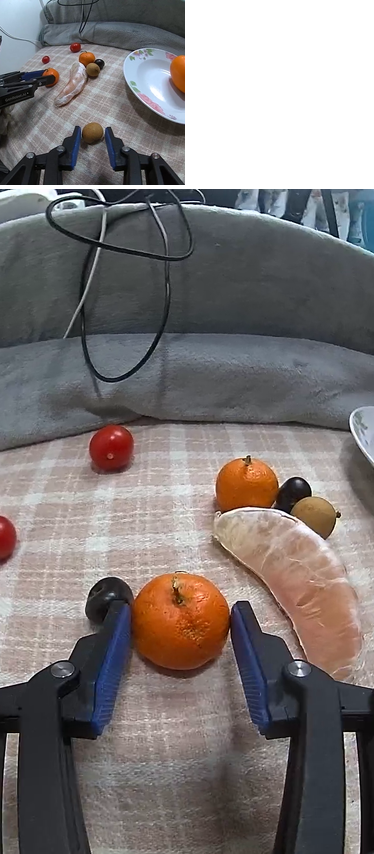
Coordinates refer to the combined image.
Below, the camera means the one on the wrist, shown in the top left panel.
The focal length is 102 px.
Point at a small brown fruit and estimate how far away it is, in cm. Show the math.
Location: (92, 132)
Edges: (87, 123), (96, 141)
Size in the image = √((96 − 87)² + (141 − 123)²) = 20 px
Actual size ≈ 2.5 cm
Distance = focal length × actual size ÷ size in the image = 102 × 2.5 ÷ 20 = 12.8 cm
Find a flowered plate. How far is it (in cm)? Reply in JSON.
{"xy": [153, 85], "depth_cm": 15.8}
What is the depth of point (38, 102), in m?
0.189
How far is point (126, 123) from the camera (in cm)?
13.8
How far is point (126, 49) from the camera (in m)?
0.242
